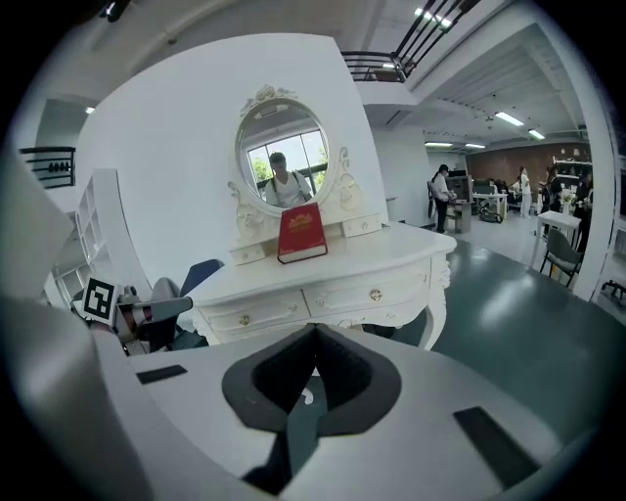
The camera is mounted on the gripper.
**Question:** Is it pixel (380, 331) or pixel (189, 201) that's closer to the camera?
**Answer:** Should be pixel (189, 201).

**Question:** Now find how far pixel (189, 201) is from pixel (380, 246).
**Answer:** About 104.6 cm.

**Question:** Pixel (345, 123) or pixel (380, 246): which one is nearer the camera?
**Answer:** Pixel (380, 246) is nearer the lens.

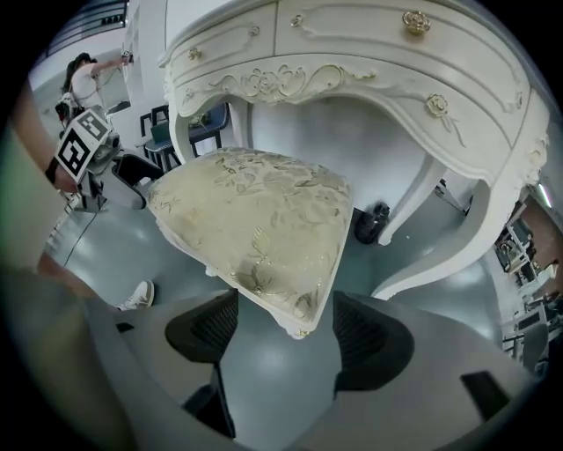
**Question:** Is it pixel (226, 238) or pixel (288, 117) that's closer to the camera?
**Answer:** Should be pixel (226, 238).

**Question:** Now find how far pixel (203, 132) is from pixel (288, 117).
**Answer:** About 40.5 cm.

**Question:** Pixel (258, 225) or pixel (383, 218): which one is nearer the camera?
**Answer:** Pixel (258, 225) is nearer the lens.

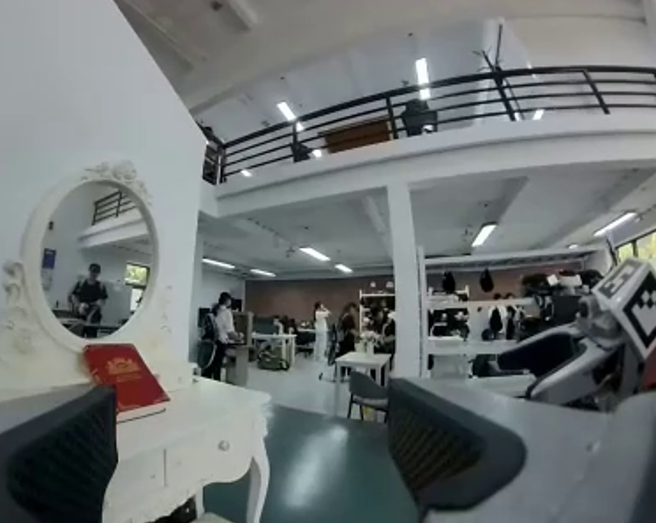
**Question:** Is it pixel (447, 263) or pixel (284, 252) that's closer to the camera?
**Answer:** Should be pixel (447, 263).

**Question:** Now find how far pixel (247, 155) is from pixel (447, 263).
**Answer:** About 329.5 cm.

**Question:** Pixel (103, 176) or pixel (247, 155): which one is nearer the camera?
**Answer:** Pixel (103, 176) is nearer the lens.

